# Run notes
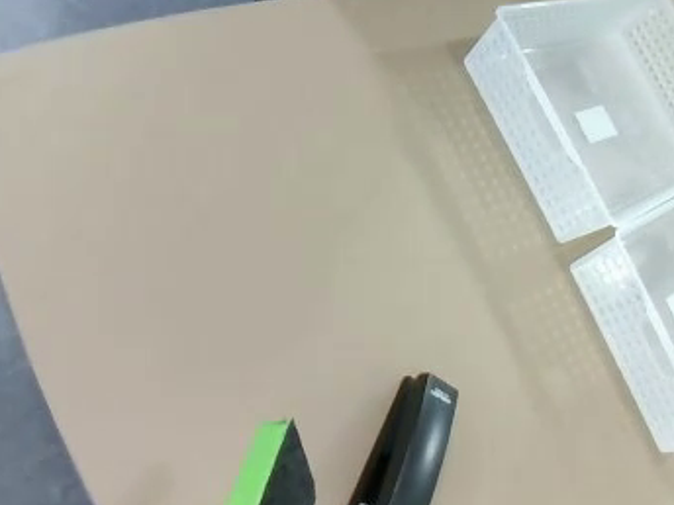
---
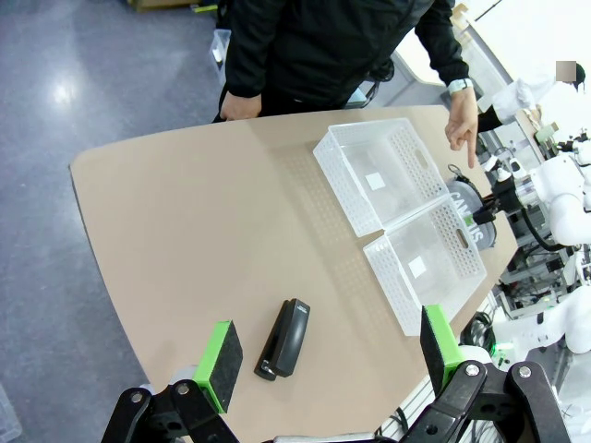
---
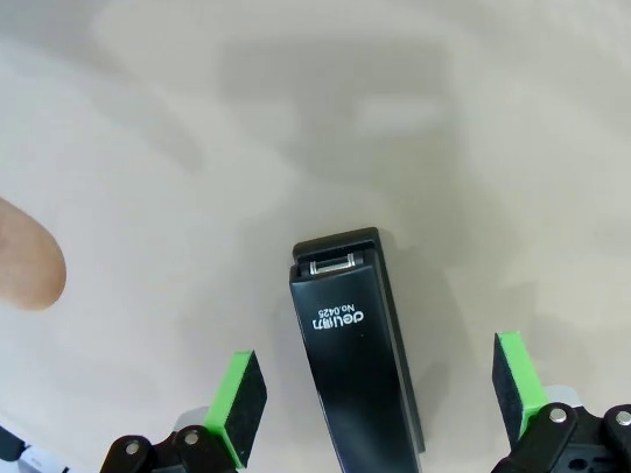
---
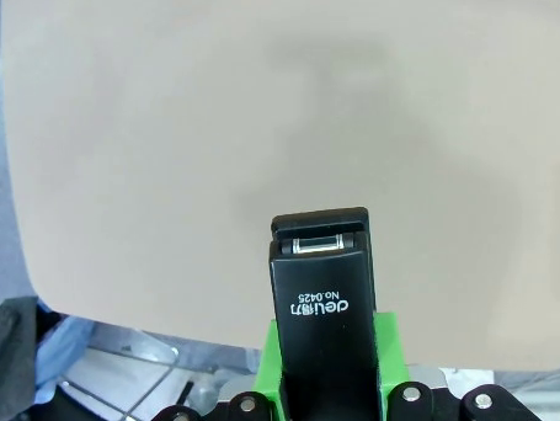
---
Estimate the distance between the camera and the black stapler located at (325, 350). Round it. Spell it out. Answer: twelve centimetres
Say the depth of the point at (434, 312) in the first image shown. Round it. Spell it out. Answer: fifty-three centimetres
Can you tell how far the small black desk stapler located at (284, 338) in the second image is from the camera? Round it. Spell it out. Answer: forty-two centimetres
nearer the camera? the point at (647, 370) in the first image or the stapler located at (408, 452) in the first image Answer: the stapler located at (408, 452) in the first image
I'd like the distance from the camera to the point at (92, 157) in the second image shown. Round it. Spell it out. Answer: forty-two centimetres
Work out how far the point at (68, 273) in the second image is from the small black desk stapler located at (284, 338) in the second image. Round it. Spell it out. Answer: one hundred seven centimetres
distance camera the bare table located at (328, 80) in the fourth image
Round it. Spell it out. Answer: thirty-two centimetres
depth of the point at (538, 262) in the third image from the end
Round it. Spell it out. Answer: two hundred twenty-three centimetres
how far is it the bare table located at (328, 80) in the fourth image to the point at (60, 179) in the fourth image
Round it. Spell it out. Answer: twenty-six centimetres
